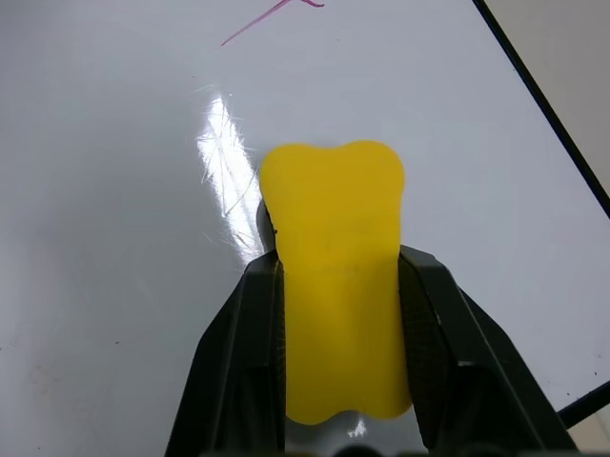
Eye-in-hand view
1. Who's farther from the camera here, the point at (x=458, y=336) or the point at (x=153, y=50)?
the point at (x=153, y=50)
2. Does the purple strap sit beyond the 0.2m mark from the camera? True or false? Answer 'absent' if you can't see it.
absent
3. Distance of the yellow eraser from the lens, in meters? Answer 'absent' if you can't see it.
about 0.090m
